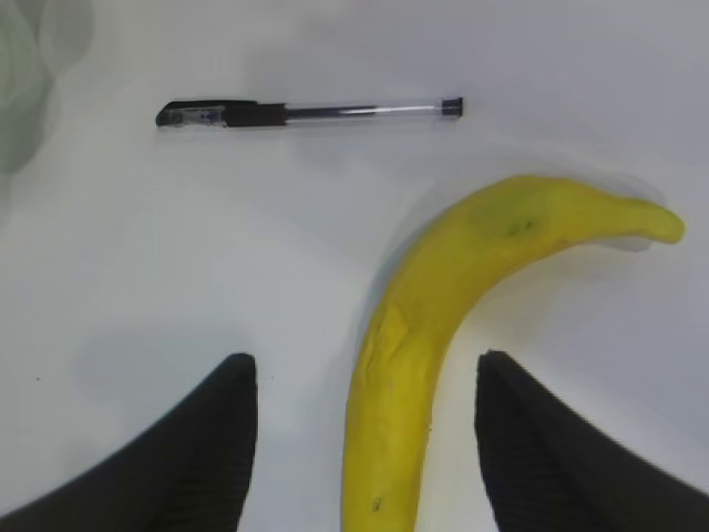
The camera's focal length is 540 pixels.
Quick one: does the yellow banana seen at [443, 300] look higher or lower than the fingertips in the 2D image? Higher.
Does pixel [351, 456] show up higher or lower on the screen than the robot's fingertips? Lower.
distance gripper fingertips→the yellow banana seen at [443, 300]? 9.4 cm.
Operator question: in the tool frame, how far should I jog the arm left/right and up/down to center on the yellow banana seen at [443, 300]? Right 3.1 cm, then down 2.1 cm.
